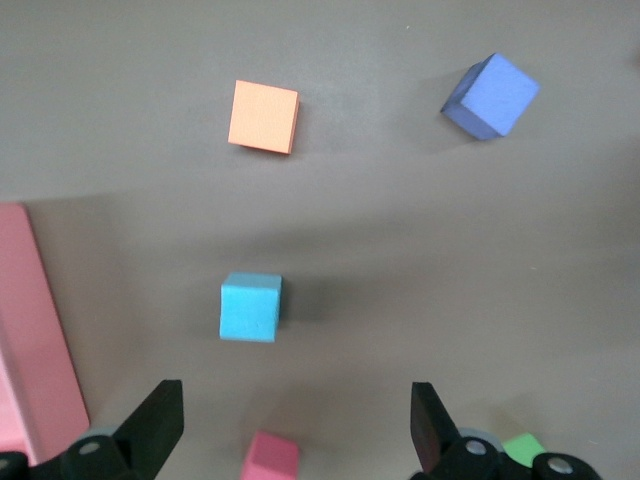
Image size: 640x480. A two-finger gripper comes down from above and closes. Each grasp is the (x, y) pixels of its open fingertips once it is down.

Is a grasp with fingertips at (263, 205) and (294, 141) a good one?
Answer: No

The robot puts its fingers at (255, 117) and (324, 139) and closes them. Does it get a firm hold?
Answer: No

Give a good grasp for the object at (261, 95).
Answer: [[227, 113], [303, 128]]

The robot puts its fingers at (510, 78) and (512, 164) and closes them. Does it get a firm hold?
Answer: No

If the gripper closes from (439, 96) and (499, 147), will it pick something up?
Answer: Yes

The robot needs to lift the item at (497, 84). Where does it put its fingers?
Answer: [[476, 57], [498, 140]]

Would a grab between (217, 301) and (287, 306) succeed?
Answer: Yes

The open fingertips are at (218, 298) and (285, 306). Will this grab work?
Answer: Yes

